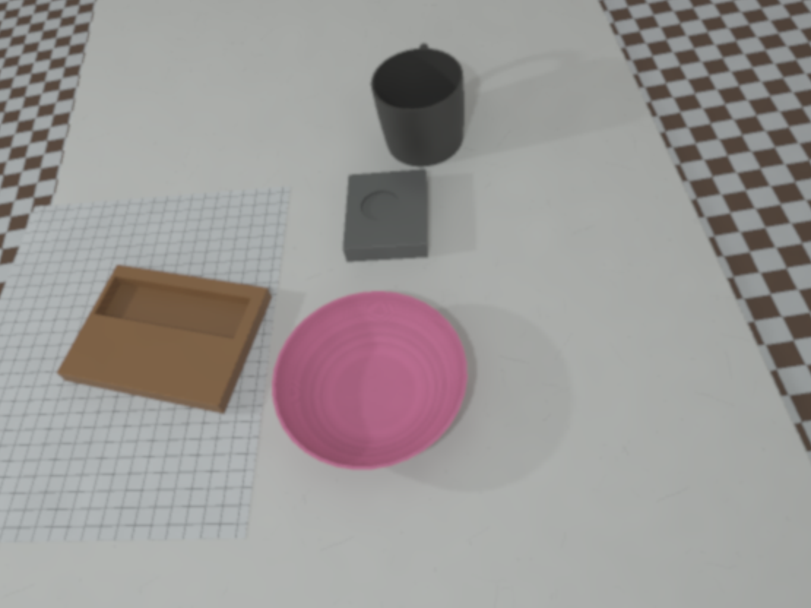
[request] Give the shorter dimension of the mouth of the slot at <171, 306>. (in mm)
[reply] 46 mm
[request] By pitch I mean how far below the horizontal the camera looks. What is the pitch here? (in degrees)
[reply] 57°
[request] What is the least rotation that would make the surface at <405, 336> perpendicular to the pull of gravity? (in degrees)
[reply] 34°
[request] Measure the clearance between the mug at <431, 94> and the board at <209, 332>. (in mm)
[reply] 209 mm
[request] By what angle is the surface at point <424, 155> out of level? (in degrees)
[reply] 85°
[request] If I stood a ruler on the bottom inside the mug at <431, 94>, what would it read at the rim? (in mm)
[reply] 79 mm
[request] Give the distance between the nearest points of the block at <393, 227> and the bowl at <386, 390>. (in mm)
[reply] 65 mm
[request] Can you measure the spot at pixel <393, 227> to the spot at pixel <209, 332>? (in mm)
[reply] 208 mm
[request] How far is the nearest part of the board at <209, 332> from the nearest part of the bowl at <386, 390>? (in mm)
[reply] 50 mm
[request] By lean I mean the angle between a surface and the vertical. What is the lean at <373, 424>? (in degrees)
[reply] 90°
